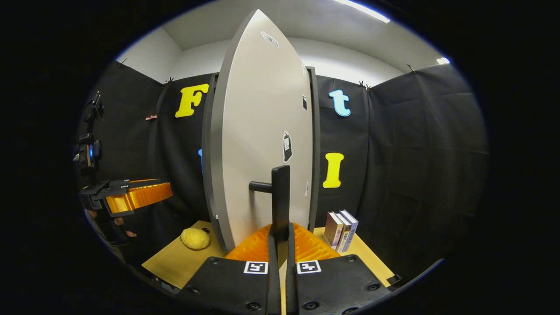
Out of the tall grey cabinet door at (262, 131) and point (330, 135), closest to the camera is the tall grey cabinet door at (262, 131).
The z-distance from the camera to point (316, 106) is 36.7 centimetres.
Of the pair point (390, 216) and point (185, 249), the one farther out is point (390, 216).
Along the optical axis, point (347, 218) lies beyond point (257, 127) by 40.1 centimetres.
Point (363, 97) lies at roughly 95.0 centimetres from the camera.
